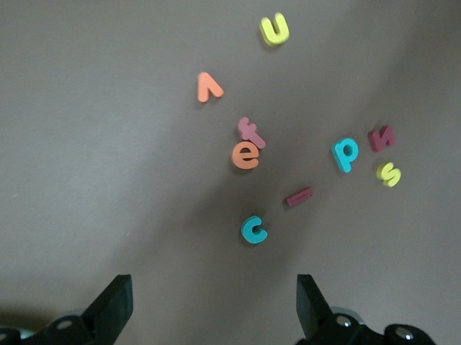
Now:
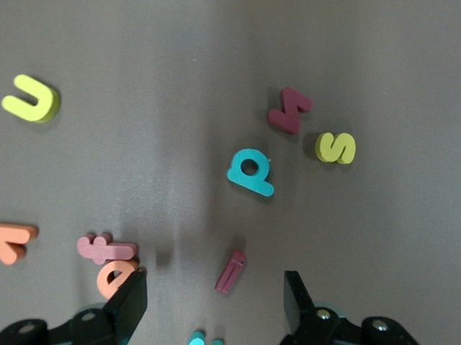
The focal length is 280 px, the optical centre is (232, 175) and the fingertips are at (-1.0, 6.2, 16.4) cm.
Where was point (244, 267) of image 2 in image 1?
[310, 198]
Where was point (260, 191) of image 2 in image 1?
[343, 166]
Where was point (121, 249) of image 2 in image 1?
[260, 139]
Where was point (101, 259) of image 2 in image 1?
[246, 137]
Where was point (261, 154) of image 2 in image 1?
[356, 148]
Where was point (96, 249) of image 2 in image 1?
[248, 130]
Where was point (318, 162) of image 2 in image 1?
[375, 175]
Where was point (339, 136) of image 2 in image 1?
[395, 169]
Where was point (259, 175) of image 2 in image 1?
[349, 158]
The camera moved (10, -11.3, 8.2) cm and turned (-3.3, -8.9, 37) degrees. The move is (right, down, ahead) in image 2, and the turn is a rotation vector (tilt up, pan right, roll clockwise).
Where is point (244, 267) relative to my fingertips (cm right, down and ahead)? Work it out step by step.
Match in image 1: (310, 198)
Lens distortion: small
Without the rotation = (310, 198) rotated by (3.3, 8.9, -37) degrees = (349, 115)
Shift in y = 115 − 267 = -152 px
Pixels from centre = 115 − 175 = -60 px
Depth = (focal length × move down − pixels from centre × move ahead) / shift = (280 × (-11.3) − (-60) × 8.2) / (-152) = (-3164 − (-492)) / (-152) = -2672 / (-152) = 17.6 cm
Right of the camera = (x − centre x) × depth / focal length = (244 − 232) × 17.6 / 280 = 0.8 cm
Down from the camera = (y − centre y) × depth / focal length = (267 − 175) × 17.6 / 280 = 5.8 cm
Offset = (right, down, depth) − fingertips = (0.8, 5.8, 17.6) − (-1.0, 6.2, 16.4) = (1.8, -0.4, 1.2) cm
Would the fingertips close on that exact spot? maybe
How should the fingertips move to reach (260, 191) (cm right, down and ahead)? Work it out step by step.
Match in image 1: (343, 166)
Lens distortion: small
Without the rotation = (343, 166) rotated by (3.3, 8.9, -37) degrees = (359, 65)
Shift in y = 65 − 191 = -126 px
Pixels from centre = 65 − 175 = -110 px
Depth = (focal length × move down − pixels from centre × move ahead) / shift = (280 × (-11.3) − (-110) × 8.2) / (-126) = (-3164 − (-902)) / (-126) = -2262 / (-126) = 18.0 cm
Right of the camera = (x − centre x) × depth / focal length = (260 − 232) × 18.0 / 280 = 1.8 cm
Down from the camera = (y − centre y) × depth / focal length = (191 − 175) × 18.0 / 280 = 1.0 cm
Offset = (right, down, depth) − fingertips = (1.8, 1.0, 18.0) − (-1.0, 6.2, 16.4) = (2.8, -5.2, 1.6) cm
Would the fingertips close on that exact spot? no
